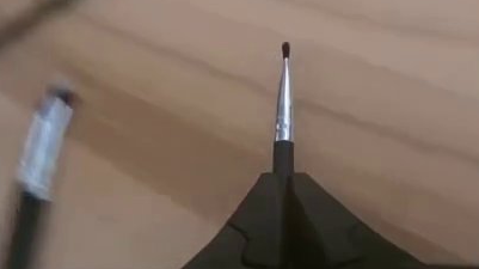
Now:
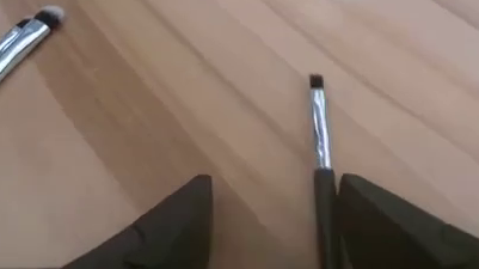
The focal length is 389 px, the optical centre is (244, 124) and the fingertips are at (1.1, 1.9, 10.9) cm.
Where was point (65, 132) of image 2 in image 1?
[130, 187]
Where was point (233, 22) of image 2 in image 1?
[223, 19]
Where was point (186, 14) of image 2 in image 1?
[179, 32]
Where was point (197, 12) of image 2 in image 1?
[187, 25]
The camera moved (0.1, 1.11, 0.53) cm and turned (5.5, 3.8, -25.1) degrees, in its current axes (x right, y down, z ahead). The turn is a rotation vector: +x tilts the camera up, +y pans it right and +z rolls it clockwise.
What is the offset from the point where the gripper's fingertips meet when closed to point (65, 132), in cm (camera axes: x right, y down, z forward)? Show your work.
In image 1: (130, 187)
Lens distortion: small
Corrected for the turn = (130, 187) rotated by (-5.5, -3.8, 25.1) degrees = (75, 164)
Shift in y = 164 - 132 = 32 px
Pixels from centre = 164 - 124 = 40 px
Depth = (focal length * move down - pixels from centre * move ahead) / shift = (389 * 1.11 - 40 * 0.53) / 32 = (431.79 - 21.2) / 32 = 410.59 / 32 = 12.8 cm
Right of the camera = (x - centre x) * depth / focal length = (65 - 244) * 12.8 / 389 = -5.9 cm
Down from the camera = (y - centre y) * depth / focal length = (132 - 124) * 12.8 / 389 = 0.3 cm
Offset = (right, down, depth) - fingertips = (-5.9, 0.3, 12.8) - (1.1, 1.9, 10.9) = (-7.0, -1.6, 1.9) cm
Would the fingertips close on that exact spot? no
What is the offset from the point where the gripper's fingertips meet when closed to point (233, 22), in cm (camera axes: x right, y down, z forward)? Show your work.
In image 1: (223, 19)
Lens distortion: small
Corrected for the turn = (223, 19) rotated by (-5.5, -3.8, 25.1) degrees = (236, 52)
Shift in y = 52 - 22 = 30 px
Pixels from centre = 52 - 124 = -72 px
Depth = (focal length * move down - pixels from centre * move ahead) / shift = (389 * 1.11 - (-72) * 0.53) / 30 = (431.79 - (-38.16)) / 30 = 469.95 / 30 = 15.7 cm
Right of the camera = (x - centre x) * depth / focal length = (233 - 244) * 15.7 / 389 = -0.4 cm
Down from the camera = (y - centre y) * depth / focal length = (22 - 124) * 15.7 / 389 = -4.1 cm
Offset = (right, down, depth) - fingertips = (-0.4, -4.1, 15.7) - (1.1, 1.9, 10.9) = (-1.5, -6.0, 4.8) cm
Would the fingertips close on that exact spot? no
